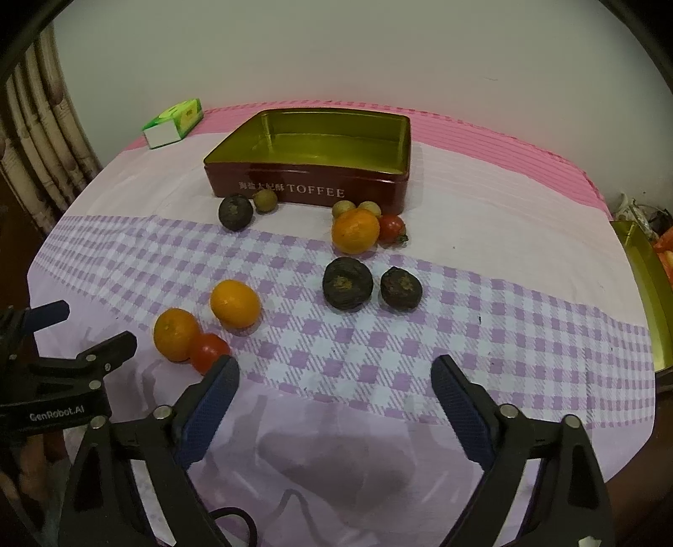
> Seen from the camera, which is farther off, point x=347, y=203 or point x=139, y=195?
Point x=139, y=195.
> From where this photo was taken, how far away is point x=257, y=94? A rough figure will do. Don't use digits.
Forty-seven centimetres.
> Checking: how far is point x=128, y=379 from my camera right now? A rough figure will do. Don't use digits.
Seventeen centimetres.
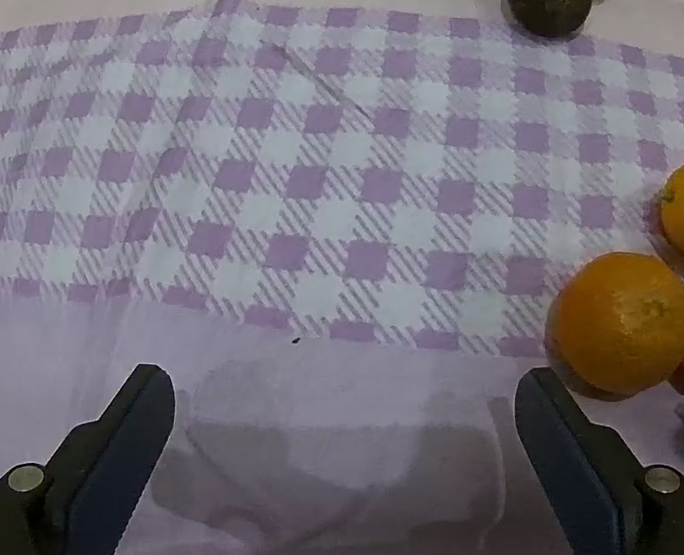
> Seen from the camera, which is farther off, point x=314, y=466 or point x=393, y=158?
Point x=393, y=158.
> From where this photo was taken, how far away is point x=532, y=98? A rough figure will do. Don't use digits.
Eighteen centimetres.
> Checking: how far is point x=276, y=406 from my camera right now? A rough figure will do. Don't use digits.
Fifteen centimetres.
